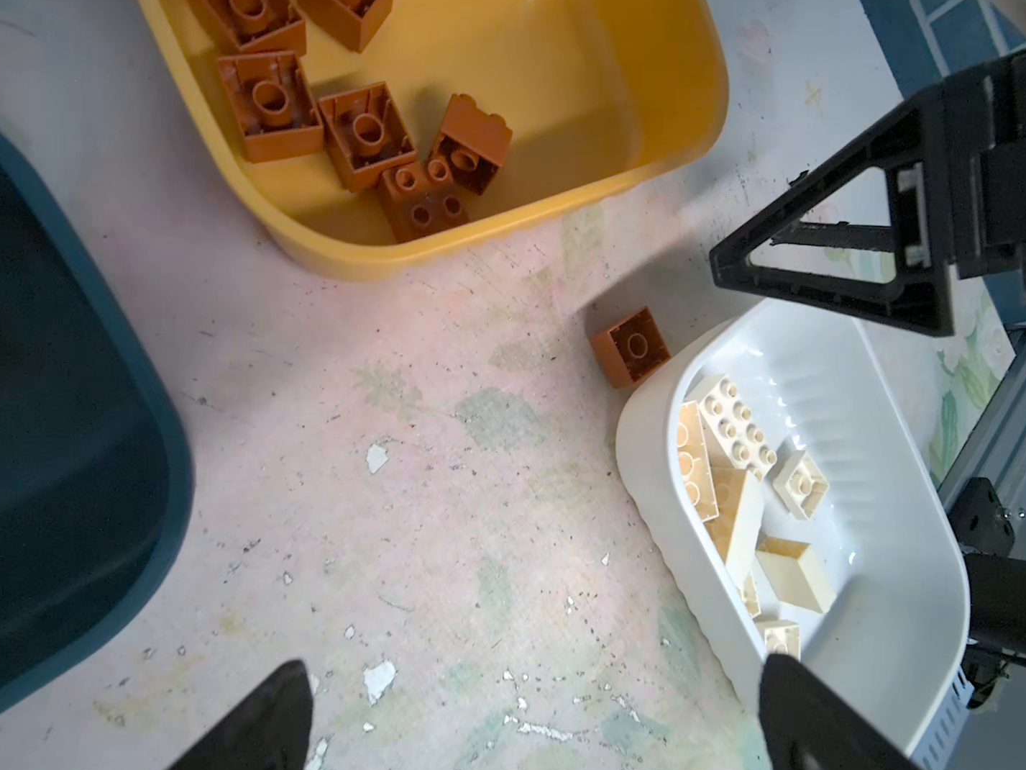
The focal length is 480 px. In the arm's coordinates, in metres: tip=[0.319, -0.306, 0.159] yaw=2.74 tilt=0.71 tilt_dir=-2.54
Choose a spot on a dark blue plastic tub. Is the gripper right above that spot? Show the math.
Dark blue plastic tub: at (10, 451)
Spot straight below the gripper: (398, 542)
Offset right in the image ≈ -0.137 m
Offset up in the image ≈ 0.041 m
Image right, in the arm's axes = (cos(yaw), sin(yaw)) = (cos(2.74), sin(2.74)) = (-0.920, 0.391)
Image up, in the arm's axes = (-sin(yaw), cos(yaw)) = (-0.391, -0.920)
Move = offset right × image right + offset up × image up = -0.137 × (-0.920, 0.391) + 0.041 × (-0.391, -0.920) = (0.110, -0.091) m
New position = tip + move = (0.319, -0.306) + (0.110, -0.091) = (0.429, -0.397) m
Distance to move = √(0.110² + (-0.091)²) = 0.143 m
Lined up (within 0.02 m)? 0.143 ≥ 0.02, so no
